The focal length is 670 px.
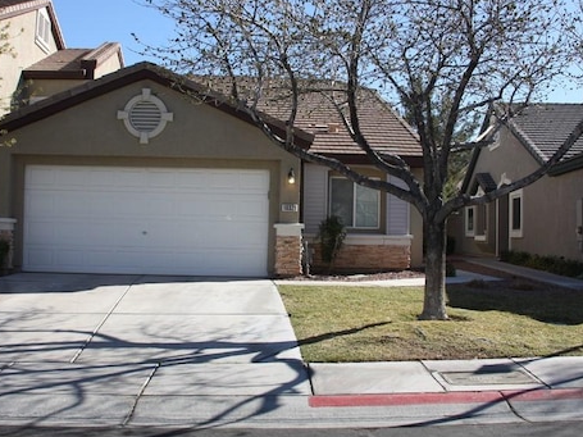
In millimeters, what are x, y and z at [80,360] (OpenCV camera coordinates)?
(-2572, 1730, 8118)

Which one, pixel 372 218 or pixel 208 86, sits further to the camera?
pixel 372 218

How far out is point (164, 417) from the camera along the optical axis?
248 inches

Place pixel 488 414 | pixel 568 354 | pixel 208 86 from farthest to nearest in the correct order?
pixel 208 86
pixel 568 354
pixel 488 414

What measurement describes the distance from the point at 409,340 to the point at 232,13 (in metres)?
5.15

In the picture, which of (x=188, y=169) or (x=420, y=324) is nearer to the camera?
(x=420, y=324)

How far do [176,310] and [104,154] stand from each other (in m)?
5.01

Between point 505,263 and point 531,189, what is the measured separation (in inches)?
95.8

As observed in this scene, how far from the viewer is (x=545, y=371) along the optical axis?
301 inches

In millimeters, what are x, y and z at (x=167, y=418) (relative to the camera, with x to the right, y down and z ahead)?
(-1162, 1868, 6274)

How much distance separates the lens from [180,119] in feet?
47.0

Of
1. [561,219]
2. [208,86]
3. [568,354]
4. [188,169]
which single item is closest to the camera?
[568,354]

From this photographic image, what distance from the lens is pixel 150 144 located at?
46.9 feet

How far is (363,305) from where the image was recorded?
1100 cm

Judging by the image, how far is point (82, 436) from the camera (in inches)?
227

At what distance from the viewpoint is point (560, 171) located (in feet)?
60.0

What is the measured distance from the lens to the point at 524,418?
20.7 feet

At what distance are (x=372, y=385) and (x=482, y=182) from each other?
1766 centimetres

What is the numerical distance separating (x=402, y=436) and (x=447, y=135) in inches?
193

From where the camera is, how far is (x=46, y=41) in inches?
893

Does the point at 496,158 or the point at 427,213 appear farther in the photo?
the point at 496,158

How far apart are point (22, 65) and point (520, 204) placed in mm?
16119

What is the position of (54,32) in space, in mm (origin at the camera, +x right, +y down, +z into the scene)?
(-8474, -6644, 23675)
